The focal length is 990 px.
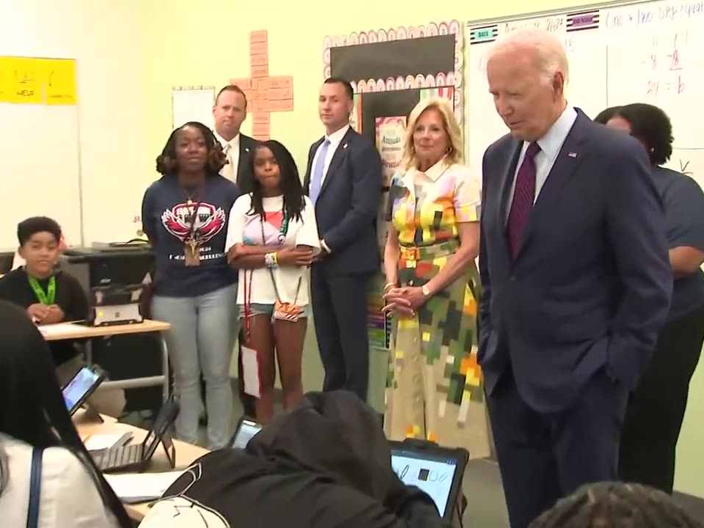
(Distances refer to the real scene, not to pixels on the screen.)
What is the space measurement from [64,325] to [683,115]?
8.71 feet

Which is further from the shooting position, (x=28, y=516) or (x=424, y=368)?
(x=424, y=368)

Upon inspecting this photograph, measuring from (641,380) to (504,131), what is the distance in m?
1.64

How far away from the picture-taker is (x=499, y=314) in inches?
94.3

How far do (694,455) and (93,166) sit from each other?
4570mm

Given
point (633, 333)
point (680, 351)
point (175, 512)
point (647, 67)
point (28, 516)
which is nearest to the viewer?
point (175, 512)

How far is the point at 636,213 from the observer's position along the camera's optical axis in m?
2.22

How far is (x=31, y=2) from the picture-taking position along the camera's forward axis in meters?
6.56

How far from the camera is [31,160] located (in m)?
6.60

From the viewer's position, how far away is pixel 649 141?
323 centimetres

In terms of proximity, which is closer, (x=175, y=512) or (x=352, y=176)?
(x=175, y=512)

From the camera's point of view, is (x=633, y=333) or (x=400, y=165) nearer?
(x=633, y=333)

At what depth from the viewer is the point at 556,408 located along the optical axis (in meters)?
2.27

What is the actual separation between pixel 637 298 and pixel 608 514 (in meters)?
1.37

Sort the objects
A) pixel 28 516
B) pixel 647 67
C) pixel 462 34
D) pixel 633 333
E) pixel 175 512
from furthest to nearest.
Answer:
pixel 462 34
pixel 647 67
pixel 633 333
pixel 28 516
pixel 175 512

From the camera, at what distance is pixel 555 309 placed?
7.46 feet

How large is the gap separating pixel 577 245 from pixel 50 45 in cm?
527

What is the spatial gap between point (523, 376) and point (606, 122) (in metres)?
1.31

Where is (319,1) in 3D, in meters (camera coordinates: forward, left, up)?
(5.43, 0.18, 1.44)

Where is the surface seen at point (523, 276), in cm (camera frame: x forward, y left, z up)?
(231, -40, -3)

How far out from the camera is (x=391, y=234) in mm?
4376

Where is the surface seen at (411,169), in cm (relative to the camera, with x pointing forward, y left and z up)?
(424, -25, 41)

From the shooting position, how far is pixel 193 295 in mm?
4601
